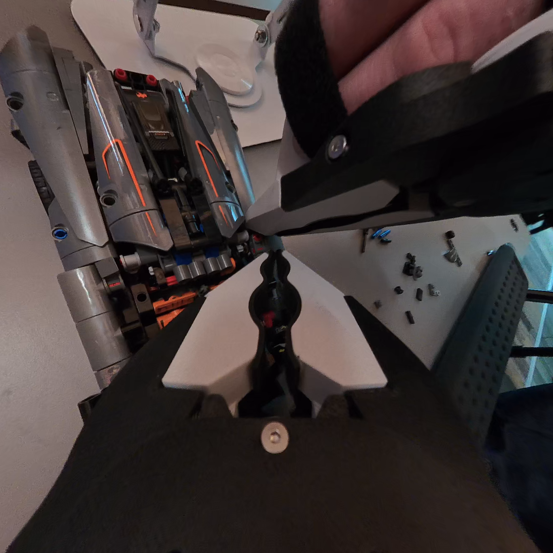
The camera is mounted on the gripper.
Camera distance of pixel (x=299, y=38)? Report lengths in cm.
The depth is 6.5 centimetres.
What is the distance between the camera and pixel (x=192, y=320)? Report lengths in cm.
I'd say 8.3 centimetres.
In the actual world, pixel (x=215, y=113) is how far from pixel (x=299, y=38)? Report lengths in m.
Somewhere around 0.108 metres.
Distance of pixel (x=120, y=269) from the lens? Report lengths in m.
The camera is 0.118 metres from pixel (x=120, y=269).
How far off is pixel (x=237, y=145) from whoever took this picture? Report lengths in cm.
It's roughly 16.1 centimetres from the lens.
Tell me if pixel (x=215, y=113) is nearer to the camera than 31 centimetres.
yes
